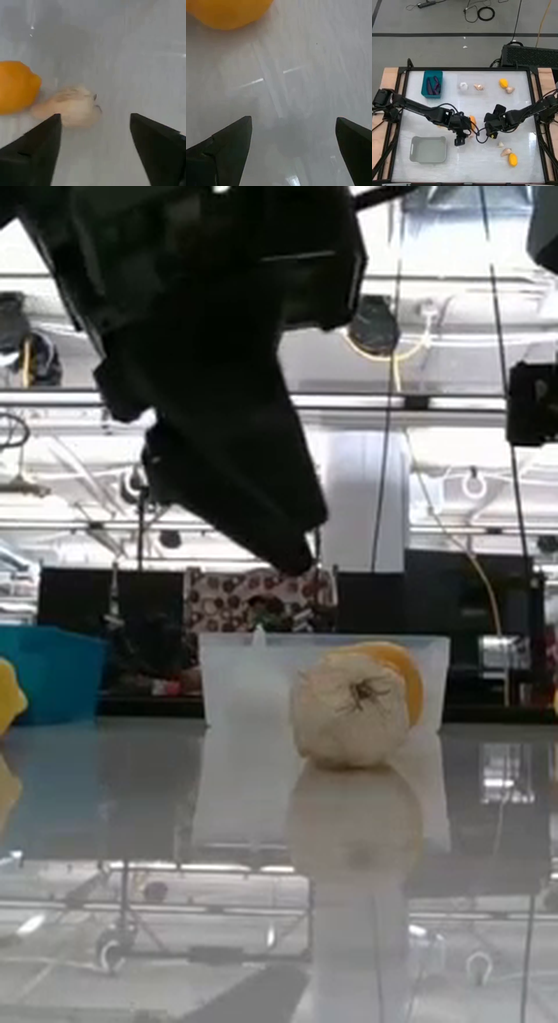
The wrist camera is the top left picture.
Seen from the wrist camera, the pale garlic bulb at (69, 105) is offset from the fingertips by 2 cm to the left.
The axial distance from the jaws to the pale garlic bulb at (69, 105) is 3 cm.
